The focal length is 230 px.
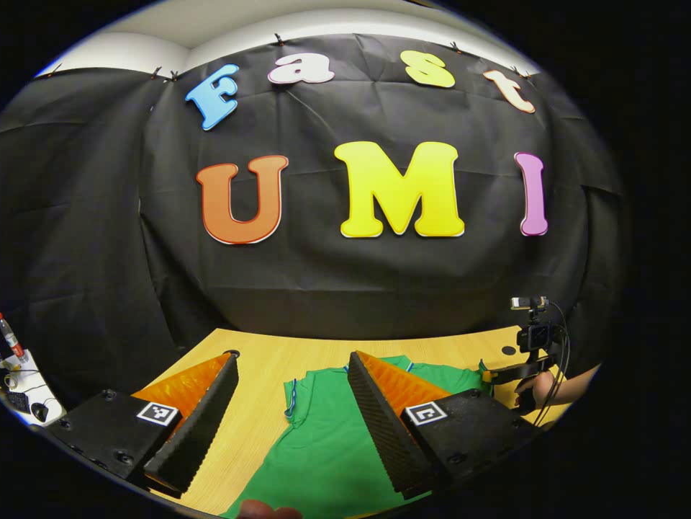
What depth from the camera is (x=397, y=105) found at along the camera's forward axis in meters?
0.54

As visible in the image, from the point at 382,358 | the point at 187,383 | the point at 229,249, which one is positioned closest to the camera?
the point at 187,383

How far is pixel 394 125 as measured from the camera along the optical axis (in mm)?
548

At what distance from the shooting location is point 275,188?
0.59 meters

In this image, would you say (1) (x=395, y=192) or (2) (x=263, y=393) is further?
(1) (x=395, y=192)

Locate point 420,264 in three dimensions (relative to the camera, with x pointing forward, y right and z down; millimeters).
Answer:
(597, 204, 13)

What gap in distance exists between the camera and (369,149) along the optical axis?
1.830 feet

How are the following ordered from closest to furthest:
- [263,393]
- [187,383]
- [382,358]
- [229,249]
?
[187,383] → [263,393] → [382,358] → [229,249]

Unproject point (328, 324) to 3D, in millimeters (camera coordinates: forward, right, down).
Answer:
(654, -45, 218)

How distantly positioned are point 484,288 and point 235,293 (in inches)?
30.18

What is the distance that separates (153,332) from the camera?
1.789 ft

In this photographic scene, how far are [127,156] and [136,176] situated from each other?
0.344 feet

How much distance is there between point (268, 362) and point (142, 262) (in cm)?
56.4

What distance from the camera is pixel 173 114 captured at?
0.53m

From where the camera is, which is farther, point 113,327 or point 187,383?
point 113,327

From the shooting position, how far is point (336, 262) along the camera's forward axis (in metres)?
0.61

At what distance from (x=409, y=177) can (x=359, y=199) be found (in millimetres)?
153

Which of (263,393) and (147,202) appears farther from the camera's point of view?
(147,202)

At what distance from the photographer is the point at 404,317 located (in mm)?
641

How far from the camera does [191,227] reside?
595 millimetres

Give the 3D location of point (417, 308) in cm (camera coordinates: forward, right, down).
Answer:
(63.1, 21.3, 15.5)

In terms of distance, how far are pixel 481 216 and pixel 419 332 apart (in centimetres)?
42.3

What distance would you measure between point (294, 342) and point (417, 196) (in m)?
0.57
